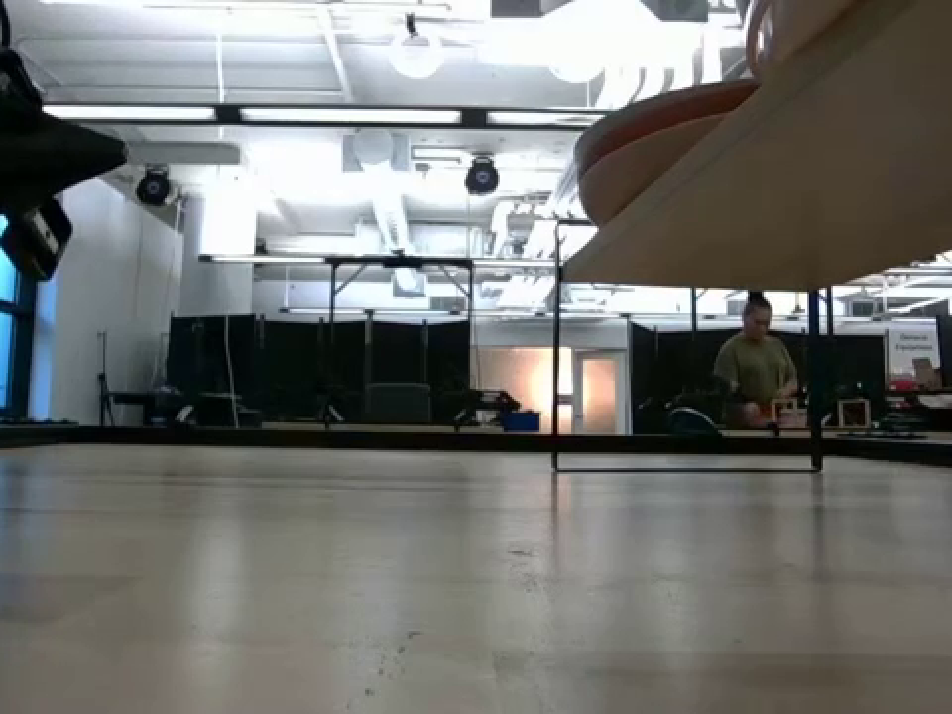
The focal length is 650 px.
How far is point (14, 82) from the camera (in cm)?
42.3
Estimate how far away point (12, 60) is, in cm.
41.8
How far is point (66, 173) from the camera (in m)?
0.381
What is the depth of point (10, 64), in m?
0.417
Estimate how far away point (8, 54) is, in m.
0.415
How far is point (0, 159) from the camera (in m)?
0.362
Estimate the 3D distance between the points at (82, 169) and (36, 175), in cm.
2.6
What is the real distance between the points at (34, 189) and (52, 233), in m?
0.094
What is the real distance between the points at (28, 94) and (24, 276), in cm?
12.3
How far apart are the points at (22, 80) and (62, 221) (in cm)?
9.4
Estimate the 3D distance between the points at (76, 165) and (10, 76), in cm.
10.2
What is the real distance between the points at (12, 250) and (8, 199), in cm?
4.5
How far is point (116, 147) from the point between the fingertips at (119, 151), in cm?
0.5
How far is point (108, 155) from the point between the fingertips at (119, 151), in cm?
0.8
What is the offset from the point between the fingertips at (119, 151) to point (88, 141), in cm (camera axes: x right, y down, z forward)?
-1.4, -0.3, -0.9
